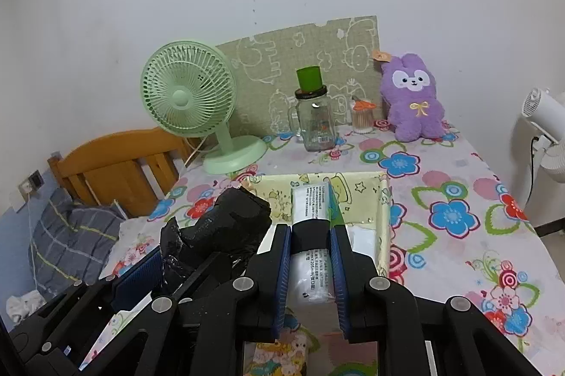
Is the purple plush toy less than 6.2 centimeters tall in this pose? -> nope
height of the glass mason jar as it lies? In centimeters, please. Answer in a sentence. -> It's 12.6 centimeters tall.
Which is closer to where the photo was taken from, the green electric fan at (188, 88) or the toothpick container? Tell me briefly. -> The green electric fan.
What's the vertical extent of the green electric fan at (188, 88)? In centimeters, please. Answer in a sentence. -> I'd say 30.0 centimeters.
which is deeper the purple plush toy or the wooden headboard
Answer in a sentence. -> I think the wooden headboard.
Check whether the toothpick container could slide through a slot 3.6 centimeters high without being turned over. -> nope
